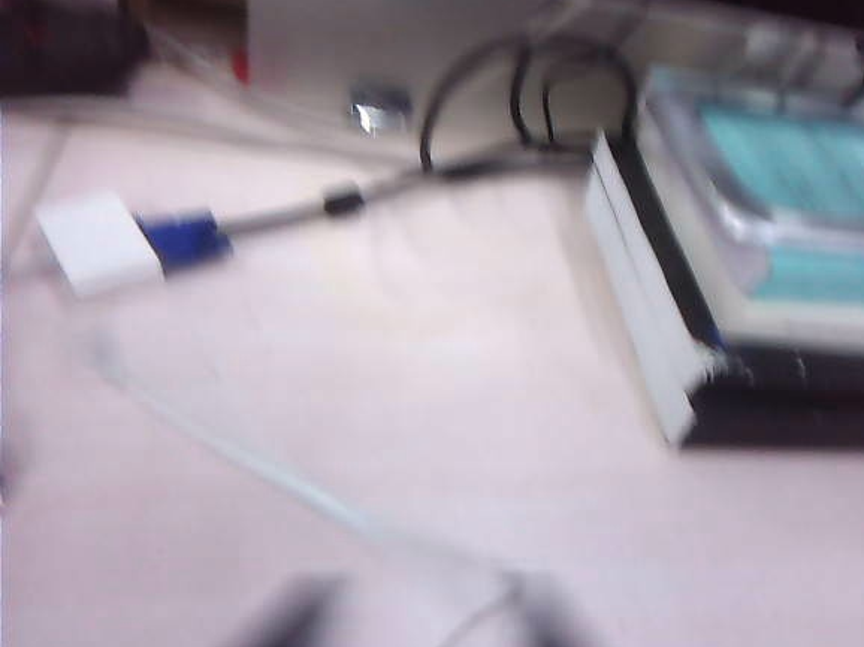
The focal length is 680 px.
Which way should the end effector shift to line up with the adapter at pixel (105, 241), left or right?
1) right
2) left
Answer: 2)
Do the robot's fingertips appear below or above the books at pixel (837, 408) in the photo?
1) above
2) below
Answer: 2)
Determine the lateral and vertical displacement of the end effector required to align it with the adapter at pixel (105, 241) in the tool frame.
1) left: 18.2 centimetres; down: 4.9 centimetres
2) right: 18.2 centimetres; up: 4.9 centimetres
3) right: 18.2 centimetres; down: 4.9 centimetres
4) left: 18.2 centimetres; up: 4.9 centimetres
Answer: 1)
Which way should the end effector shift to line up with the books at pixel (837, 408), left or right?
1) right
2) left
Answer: 1)
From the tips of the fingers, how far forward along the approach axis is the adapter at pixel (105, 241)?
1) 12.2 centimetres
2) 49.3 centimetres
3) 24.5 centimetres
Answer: 3)
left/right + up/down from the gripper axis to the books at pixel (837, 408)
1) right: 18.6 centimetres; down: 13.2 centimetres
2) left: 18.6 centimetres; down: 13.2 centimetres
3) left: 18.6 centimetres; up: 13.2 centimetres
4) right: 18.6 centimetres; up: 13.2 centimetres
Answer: 1)
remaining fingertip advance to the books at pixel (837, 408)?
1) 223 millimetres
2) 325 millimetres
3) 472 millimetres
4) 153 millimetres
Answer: 1)
